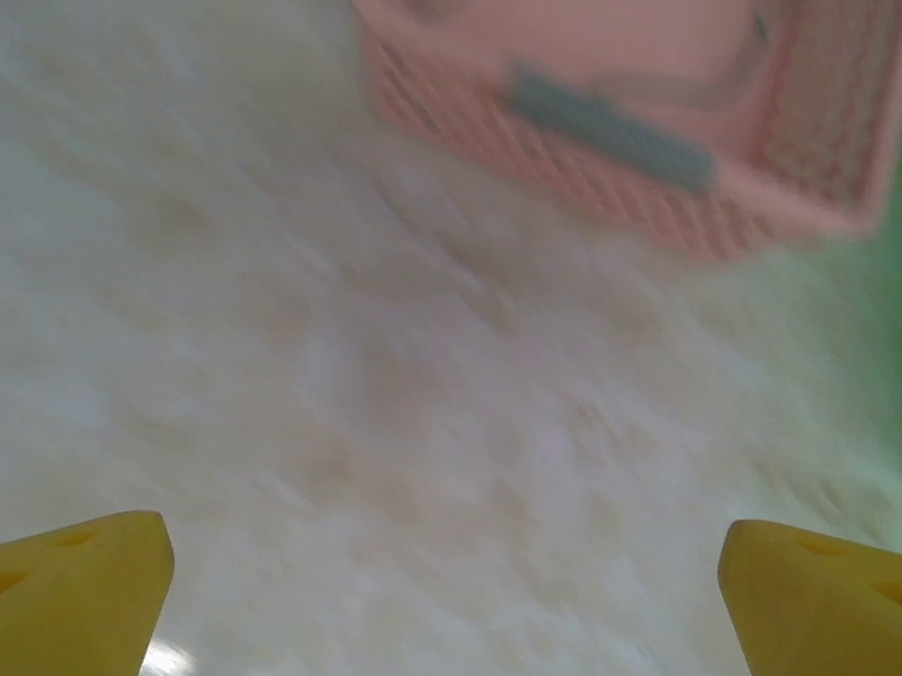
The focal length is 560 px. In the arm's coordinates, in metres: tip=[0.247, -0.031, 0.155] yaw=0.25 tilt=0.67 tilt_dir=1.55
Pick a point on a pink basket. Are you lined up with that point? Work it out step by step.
Pink basket: at (789, 155)
Where the gripper would land, going straight down: (373, 486)
Error right in the picture ≈ 0.193 m
Error up in the picture ≈ 0.156 m
Picture right, in the arm's axes = (cos(yaw), sin(yaw)) = (cos(0.25), sin(0.25)) = (0.969, 0.247)
Picture up, in the arm's axes = (-sin(yaw), cos(yaw)) = (-0.247, 0.969)
Move = error right × picture right + error up × picture up = 0.193 × (0.969, 0.247) + 0.156 × (-0.247, 0.969) = (0.148, 0.199) m
Target = tip + move = (0.247, -0.031) + (0.148, 0.199) = (0.395, 0.168) m
Length of the move = √(0.148² + 0.199²) = 0.248 m
Lined up (within 0.02 m)? 0.248 ≥ 0.02, so no
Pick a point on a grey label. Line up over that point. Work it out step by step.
Grey label: at (606, 135)
Where the gripper would land, going straight down: (373, 486)
Error right in the picture ≈ 0.070 m
Error up in the picture ≈ 0.124 m
Picture right, in the arm's axes = (cos(yaw), sin(yaw)) = (cos(0.25), sin(0.25)) = (0.969, 0.247)
Picture up, in the arm's axes = (-sin(yaw), cos(yaw)) = (-0.247, 0.969)
Move = error right × picture right + error up × picture up = 0.070 × (0.969, 0.247) + 0.124 × (-0.247, 0.969) = (0.037, 0.137) m
Target = tip + move = (0.247, -0.031) + (0.037, 0.137) = (0.284, 0.106) m
Length of the move = √(0.037² + 0.137²) = 0.142 m
Lined up before the move (within 0.02 m)? 0.142 ≥ 0.02, so no
